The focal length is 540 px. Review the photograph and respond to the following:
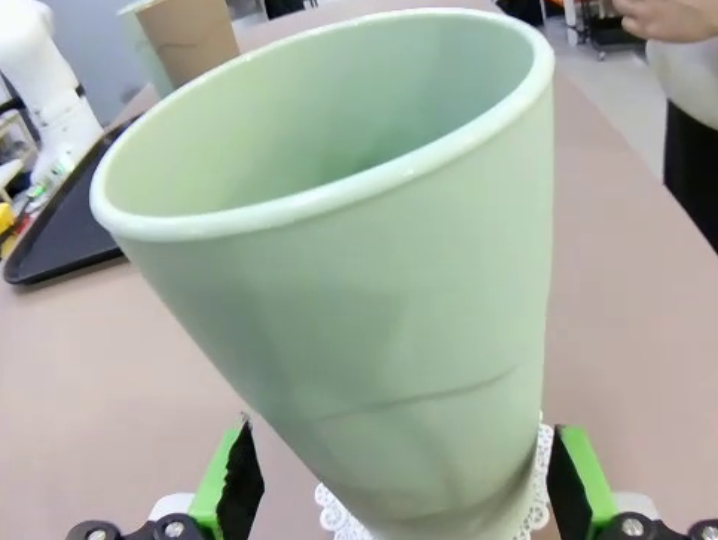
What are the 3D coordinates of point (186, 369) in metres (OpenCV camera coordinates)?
(-0.096, 0.054, 0.285)

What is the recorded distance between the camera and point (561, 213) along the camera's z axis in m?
0.295

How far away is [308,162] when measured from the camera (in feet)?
0.472

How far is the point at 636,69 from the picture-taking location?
7.671ft

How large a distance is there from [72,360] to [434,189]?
0.334 m

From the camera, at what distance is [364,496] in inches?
4.84

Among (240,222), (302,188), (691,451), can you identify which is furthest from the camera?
(691,451)

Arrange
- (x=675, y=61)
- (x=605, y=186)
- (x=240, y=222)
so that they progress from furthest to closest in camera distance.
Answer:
(x=675, y=61), (x=605, y=186), (x=240, y=222)

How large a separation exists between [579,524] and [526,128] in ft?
0.270

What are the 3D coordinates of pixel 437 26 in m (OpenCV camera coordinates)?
(0.017, -0.056, 0.115)

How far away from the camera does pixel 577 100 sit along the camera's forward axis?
0.394m

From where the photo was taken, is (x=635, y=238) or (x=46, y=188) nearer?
(x=635, y=238)

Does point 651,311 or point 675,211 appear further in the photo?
point 675,211

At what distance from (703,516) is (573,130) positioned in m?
0.288

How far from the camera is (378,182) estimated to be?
0.199 ft

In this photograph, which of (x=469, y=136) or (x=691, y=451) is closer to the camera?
(x=469, y=136)

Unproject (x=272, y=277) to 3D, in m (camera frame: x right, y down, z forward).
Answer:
(-0.011, 0.001, 0.070)

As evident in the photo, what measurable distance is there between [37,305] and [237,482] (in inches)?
14.19

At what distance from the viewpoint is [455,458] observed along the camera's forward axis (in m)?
0.109

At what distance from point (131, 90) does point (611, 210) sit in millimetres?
4447

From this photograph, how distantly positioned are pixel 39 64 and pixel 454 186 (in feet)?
3.192

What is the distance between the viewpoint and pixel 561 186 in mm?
315

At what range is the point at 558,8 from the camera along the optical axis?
3.026 m
